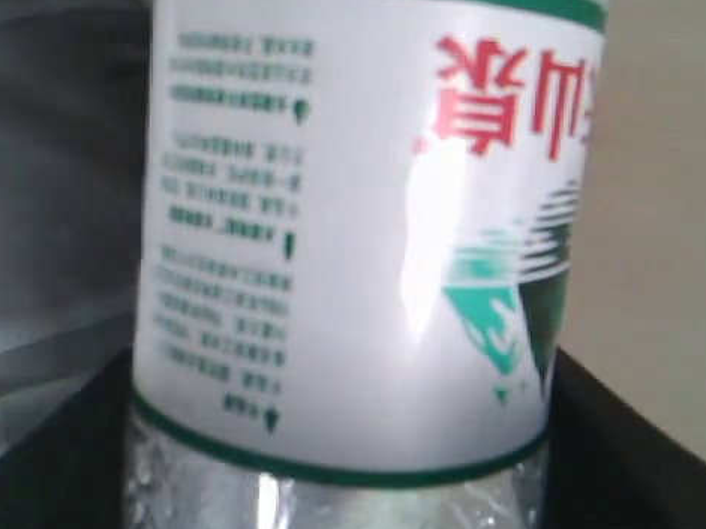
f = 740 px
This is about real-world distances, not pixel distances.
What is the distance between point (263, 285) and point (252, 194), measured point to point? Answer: 10 millimeters
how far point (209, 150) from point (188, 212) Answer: 7 millimeters
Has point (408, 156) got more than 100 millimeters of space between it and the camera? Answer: no
